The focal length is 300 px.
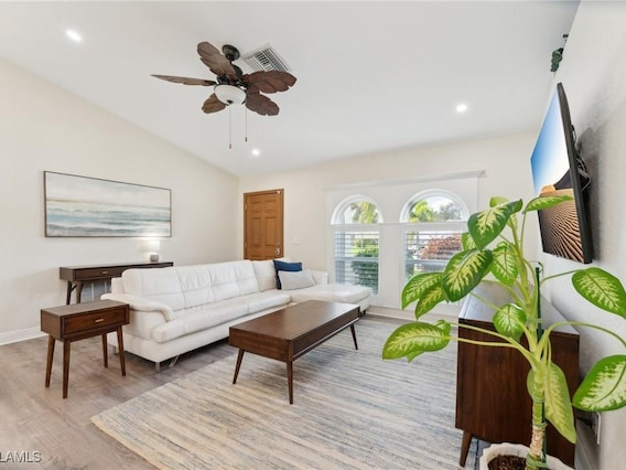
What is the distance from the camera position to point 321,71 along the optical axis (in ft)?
9.46

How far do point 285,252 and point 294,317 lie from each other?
2.82m

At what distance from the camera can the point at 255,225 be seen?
6023mm

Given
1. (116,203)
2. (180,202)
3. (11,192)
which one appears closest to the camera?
(11,192)

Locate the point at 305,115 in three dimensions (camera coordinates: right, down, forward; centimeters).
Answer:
(-9, -149, 371)

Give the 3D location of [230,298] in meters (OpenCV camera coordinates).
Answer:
(-1.07, 0.83, 3.88)

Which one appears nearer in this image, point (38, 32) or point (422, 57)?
point (422, 57)

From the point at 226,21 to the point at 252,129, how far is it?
1853 mm

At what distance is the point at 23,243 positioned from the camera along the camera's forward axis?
362 centimetres

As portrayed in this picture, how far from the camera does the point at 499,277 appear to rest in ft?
3.36

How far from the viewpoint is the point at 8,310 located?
352cm

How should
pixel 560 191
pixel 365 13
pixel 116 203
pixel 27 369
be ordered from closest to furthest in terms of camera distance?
1. pixel 560 191
2. pixel 365 13
3. pixel 27 369
4. pixel 116 203

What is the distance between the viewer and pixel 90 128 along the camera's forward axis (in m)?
4.14

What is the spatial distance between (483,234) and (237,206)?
5859 mm

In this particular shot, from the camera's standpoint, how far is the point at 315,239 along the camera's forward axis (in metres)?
5.24

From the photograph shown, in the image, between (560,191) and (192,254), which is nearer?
(560,191)

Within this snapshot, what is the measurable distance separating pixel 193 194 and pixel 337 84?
3.54 meters

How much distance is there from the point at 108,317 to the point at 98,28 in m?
2.69

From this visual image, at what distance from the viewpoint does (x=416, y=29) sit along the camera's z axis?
226 centimetres

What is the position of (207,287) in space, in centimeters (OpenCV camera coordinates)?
(-130, 65, 369)

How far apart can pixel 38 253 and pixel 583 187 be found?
5.23m

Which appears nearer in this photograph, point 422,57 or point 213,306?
point 422,57

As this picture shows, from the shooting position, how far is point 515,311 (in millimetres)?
1026
